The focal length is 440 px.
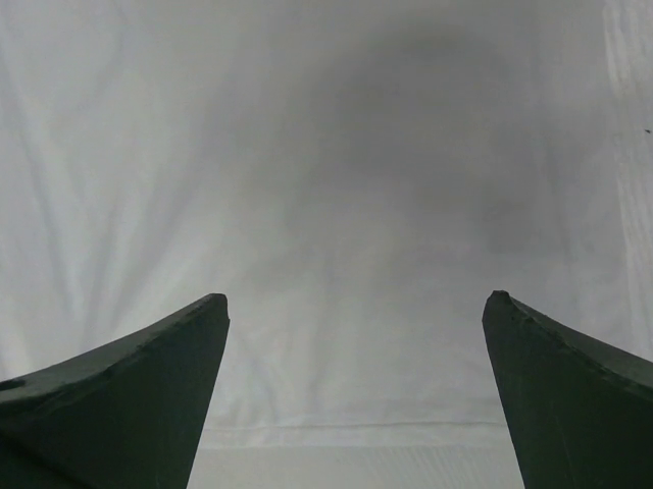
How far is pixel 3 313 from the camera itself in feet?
0.984

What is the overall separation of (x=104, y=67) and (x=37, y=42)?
0.112 ft

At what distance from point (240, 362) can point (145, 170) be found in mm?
111

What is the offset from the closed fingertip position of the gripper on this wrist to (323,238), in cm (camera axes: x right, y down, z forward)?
(-1.1, -2.2, 4.4)

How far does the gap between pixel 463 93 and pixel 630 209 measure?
0.071 meters

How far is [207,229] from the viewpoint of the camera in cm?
21.3

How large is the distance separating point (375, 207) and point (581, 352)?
0.105 metres

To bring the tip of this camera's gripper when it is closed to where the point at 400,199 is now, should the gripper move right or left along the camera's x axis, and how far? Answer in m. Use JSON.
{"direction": "right", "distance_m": 0.019}

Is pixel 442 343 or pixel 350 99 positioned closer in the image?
pixel 350 99

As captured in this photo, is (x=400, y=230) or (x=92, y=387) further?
(x=400, y=230)

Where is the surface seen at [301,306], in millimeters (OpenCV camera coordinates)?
(-12, 30, 214)

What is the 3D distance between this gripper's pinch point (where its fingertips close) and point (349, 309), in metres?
0.057

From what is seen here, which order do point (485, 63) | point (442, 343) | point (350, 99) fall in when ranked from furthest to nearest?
point (442, 343) → point (350, 99) → point (485, 63)

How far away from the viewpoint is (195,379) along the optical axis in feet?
0.398

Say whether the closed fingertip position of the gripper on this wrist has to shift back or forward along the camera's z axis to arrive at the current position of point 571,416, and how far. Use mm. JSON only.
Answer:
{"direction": "back", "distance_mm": 65}

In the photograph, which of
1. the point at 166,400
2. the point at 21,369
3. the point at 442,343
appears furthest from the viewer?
the point at 21,369

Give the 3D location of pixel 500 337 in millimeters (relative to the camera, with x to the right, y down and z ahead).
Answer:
(52, 28, 128)

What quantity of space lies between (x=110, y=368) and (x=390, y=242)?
4.77 inches

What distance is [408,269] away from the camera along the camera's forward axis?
186 millimetres

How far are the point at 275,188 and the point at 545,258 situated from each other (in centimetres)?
11.3

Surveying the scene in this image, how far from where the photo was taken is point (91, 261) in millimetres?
250

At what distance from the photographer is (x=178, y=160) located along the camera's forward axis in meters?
0.202

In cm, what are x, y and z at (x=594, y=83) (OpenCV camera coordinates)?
(8.6, -5.2, 13.4)

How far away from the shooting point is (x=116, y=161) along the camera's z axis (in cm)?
21.3

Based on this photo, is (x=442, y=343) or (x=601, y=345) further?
(x=442, y=343)

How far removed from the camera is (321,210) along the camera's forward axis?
18.8 centimetres

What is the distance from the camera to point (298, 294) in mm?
211
